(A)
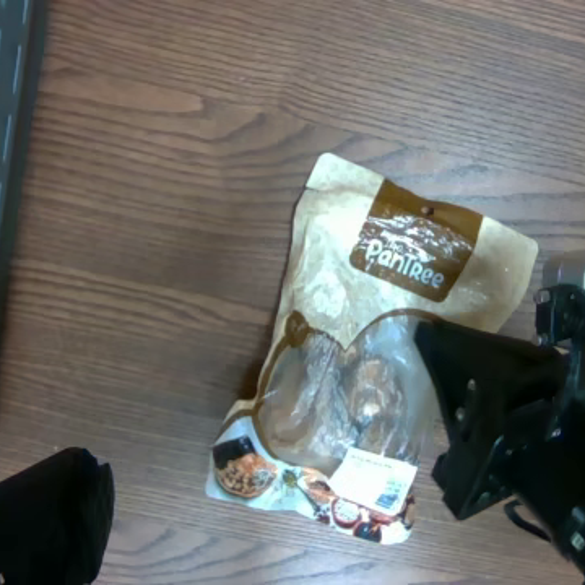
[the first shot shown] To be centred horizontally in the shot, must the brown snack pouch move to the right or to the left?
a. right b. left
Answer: b
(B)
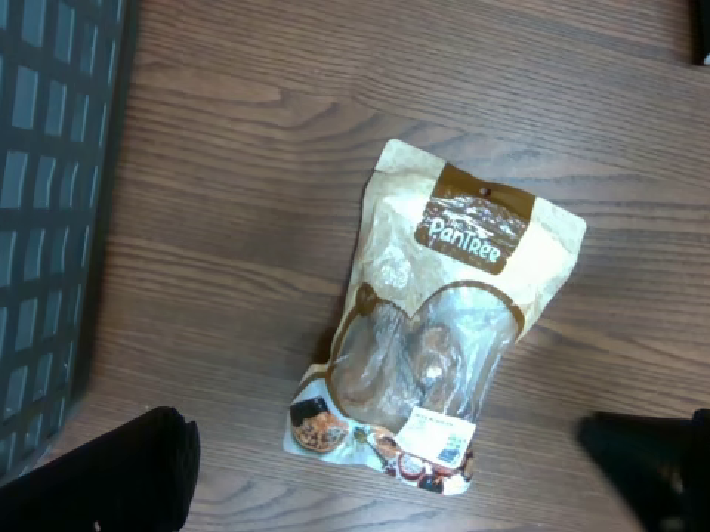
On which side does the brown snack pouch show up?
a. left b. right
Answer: b
